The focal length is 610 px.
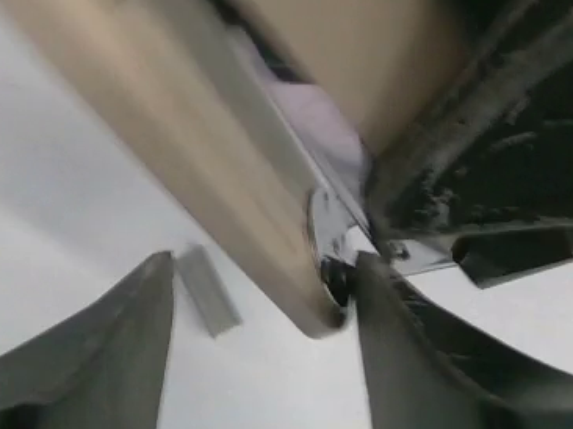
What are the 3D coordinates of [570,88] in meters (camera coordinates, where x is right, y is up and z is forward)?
(0.034, 0.015, 0.072)

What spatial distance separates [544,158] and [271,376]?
0.191m

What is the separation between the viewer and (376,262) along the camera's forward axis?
0.424ft

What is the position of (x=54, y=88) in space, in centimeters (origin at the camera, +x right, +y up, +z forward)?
(-9.8, 5.3, 25.2)

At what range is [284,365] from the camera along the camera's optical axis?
10.00 inches

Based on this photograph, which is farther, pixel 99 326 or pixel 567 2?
pixel 99 326

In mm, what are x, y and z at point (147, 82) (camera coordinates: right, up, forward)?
(-20, 19, 88)

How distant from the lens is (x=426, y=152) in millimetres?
87

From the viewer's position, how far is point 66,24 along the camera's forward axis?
0.077 metres

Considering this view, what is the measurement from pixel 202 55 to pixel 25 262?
18.9cm

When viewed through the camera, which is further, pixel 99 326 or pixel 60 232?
pixel 60 232

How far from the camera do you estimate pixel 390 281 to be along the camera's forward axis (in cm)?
11.6

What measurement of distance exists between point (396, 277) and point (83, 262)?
173 mm

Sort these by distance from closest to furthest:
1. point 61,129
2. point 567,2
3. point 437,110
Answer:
point 567,2
point 437,110
point 61,129

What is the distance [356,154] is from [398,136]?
0.52 inches

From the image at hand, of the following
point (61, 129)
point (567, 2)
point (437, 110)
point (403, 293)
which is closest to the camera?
point (567, 2)

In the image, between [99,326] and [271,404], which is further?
[271,404]

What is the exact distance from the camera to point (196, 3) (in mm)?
100

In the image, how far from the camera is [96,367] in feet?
0.274

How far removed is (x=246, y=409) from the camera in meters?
0.256

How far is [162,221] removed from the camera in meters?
0.253

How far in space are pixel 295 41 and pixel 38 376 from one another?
5.6 cm

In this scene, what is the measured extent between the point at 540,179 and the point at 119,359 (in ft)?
0.224
